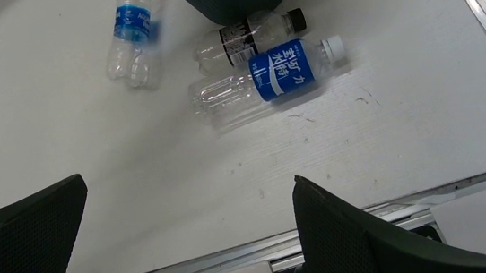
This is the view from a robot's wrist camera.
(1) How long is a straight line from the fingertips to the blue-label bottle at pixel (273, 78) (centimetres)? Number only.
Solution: 31.7
